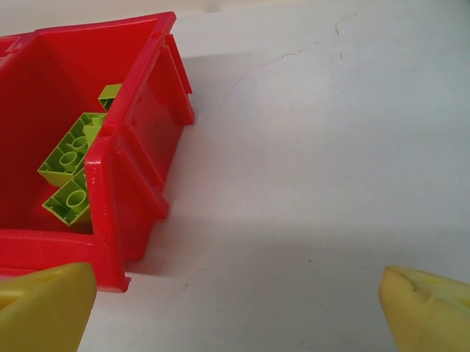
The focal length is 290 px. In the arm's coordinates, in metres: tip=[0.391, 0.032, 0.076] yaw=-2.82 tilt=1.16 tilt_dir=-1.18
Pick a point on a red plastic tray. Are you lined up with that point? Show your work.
Red plastic tray: at (139, 140)
Where the gripper would land if lowered straight down: (257, 324)
Gap right in the image ≈ -0.050 m
Gap up in the image ≈ 0.071 m
Image right, in the arm's axes = (cos(yaw), sin(yaw)) = (cos(-2.82), sin(-2.82)) = (-0.949, -0.316)
Image up, in the arm's axes = (-sin(yaw), cos(yaw)) = (0.316, -0.949)
Move = gap right · image right + gap up · image up = -0.050 · (-0.949, -0.316) + 0.071 · (0.316, -0.949) = (0.070, -0.052) m
Goal = tip + move = (0.391, 0.032) + (0.070, -0.052) = (0.461, -0.020) m
Distance to move = √(0.070² + (-0.052)²) = 0.087 m
Lined up (within 0.02 m)? 0.087 ≥ 0.02, so no
